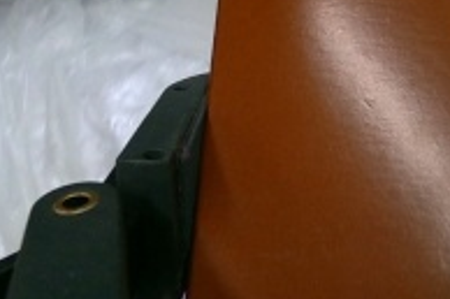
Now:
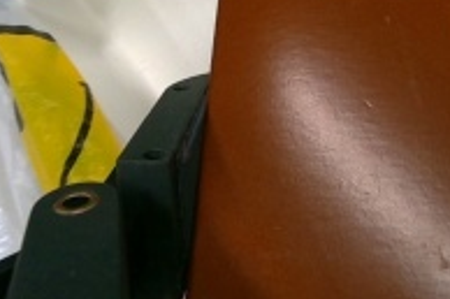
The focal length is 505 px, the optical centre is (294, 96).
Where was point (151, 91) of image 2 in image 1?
hidden
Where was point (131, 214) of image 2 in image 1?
on the gripper
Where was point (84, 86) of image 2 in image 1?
hidden
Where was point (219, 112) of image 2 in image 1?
on the gripper
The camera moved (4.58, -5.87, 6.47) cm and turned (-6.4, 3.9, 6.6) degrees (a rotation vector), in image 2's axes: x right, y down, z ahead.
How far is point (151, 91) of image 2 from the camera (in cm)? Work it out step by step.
Match in image 1: hidden, so can't triangulate
Depth ≈ 22.2 cm
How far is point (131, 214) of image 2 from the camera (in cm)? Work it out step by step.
Match in image 1: it moves with the camera, so can't triangulate
Depth ≈ 7.5 cm
